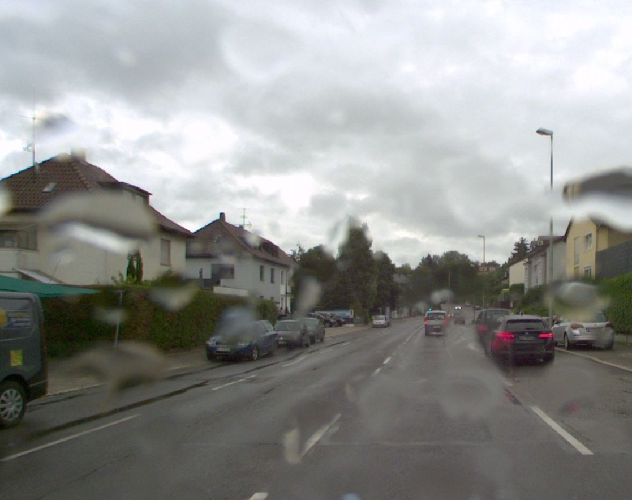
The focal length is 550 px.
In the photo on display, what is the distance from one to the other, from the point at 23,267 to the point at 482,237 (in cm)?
4428

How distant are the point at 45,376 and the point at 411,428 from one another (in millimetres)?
5855

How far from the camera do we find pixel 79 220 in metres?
30.0

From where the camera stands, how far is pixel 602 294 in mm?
24785

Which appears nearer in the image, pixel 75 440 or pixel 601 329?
pixel 75 440

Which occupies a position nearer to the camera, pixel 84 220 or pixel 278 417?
pixel 278 417

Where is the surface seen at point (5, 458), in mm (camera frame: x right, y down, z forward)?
(-3411, 2368, 6805)

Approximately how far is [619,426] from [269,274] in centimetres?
4974

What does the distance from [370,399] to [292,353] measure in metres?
14.9

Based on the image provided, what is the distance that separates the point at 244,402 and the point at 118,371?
7.63 m

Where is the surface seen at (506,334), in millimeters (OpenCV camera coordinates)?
(5452, 2351, 14792)

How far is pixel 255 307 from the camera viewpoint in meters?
32.1

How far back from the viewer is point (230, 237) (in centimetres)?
5330

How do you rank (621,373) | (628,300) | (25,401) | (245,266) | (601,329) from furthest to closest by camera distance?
(245,266), (628,300), (601,329), (621,373), (25,401)

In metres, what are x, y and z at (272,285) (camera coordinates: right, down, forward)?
(-3.90, 3.64, 56.71)

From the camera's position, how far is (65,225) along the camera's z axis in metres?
30.1

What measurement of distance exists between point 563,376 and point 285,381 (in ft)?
21.9

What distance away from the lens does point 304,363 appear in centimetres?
1889

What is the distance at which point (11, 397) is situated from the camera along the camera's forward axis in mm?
8653

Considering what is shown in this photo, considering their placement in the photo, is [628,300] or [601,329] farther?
[628,300]

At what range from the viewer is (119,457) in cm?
654

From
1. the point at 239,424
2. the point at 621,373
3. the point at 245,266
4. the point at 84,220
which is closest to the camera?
the point at 239,424

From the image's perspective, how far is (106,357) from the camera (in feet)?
66.2
